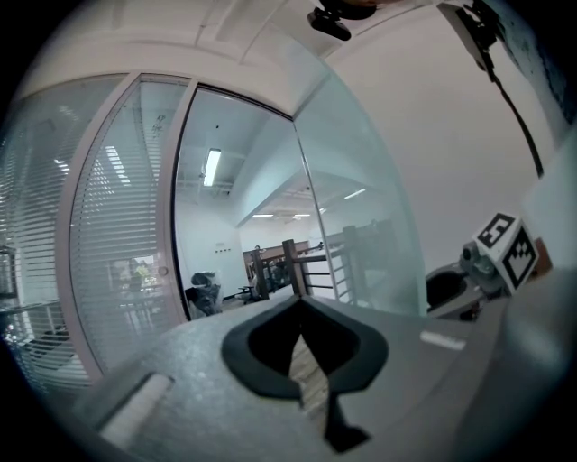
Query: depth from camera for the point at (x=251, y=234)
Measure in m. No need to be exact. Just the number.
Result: 3.87
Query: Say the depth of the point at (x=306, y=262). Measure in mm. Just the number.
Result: 1781
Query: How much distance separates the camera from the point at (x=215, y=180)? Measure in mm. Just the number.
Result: 3277
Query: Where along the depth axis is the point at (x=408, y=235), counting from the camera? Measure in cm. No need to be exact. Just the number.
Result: 58
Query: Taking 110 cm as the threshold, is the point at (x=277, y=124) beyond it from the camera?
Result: Yes
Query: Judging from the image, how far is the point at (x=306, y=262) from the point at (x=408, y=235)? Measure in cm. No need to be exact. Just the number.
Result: 134
